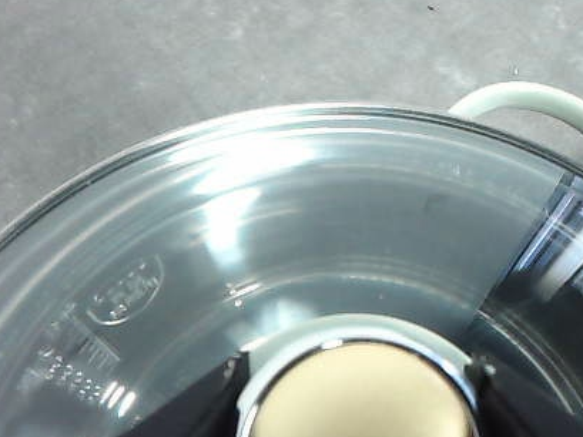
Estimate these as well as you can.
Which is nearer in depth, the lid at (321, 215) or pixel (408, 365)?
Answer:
Pixel (408, 365) is closest.
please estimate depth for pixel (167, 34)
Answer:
The camera is 41.4 centimetres from pixel (167, 34).
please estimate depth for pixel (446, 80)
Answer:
The camera is 38.5 centimetres from pixel (446, 80).
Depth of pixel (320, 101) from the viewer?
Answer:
Approximately 38.4 centimetres.
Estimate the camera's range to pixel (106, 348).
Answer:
20.5 centimetres.
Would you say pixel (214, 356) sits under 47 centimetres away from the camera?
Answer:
Yes.
